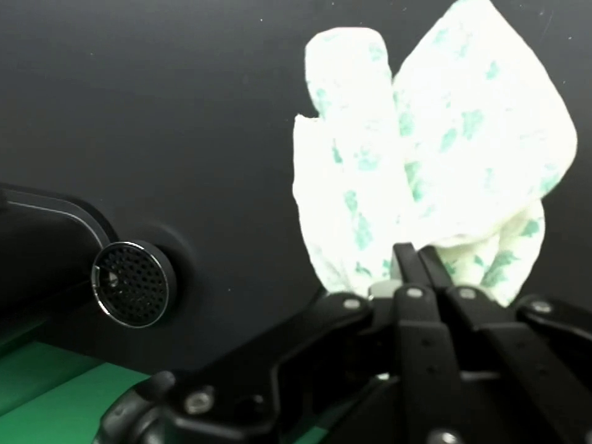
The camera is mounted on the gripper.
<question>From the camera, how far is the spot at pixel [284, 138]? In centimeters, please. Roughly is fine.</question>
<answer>Estimated at 42 centimeters.</answer>
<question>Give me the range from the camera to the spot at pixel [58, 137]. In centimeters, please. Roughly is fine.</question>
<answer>50 centimeters, roughly.</answer>
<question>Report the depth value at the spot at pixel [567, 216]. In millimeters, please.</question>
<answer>Maybe 353 millimeters.</answer>
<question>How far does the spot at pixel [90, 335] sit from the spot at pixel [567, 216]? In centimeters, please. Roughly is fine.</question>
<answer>Estimated: 51 centimeters.</answer>
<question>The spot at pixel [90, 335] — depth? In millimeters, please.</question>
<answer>The camera is 538 millimeters from the spot at pixel [90, 335].</answer>
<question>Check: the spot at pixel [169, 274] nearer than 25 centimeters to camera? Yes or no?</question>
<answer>No.</answer>
